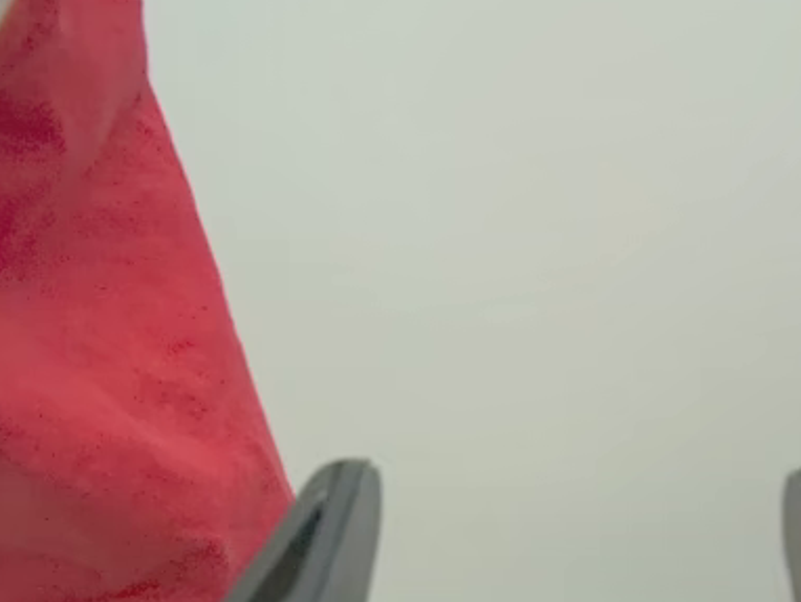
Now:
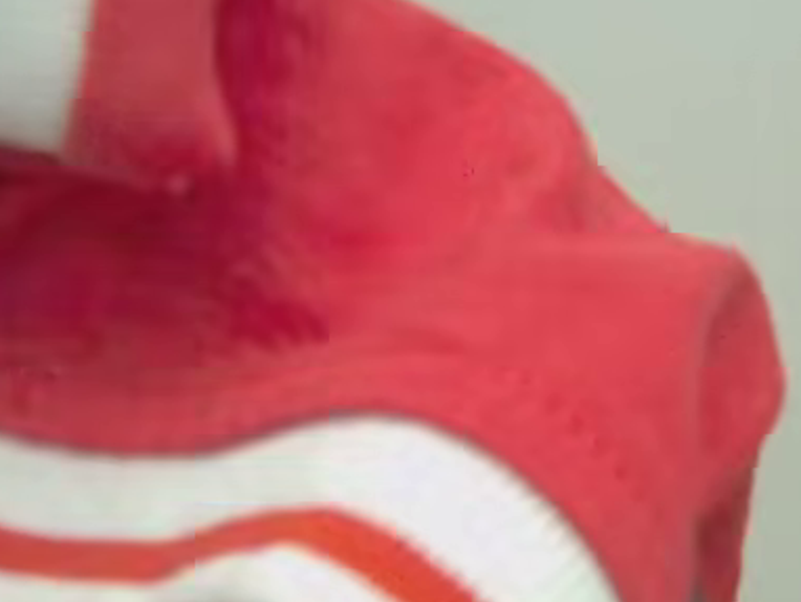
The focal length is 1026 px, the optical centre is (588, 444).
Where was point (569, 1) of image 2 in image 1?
out of view
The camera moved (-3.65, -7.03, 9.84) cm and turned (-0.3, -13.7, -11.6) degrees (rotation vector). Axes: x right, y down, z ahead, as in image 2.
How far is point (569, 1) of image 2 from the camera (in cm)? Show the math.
In image 1: out of view, so can't triangulate
Depth ≈ 59.5 cm
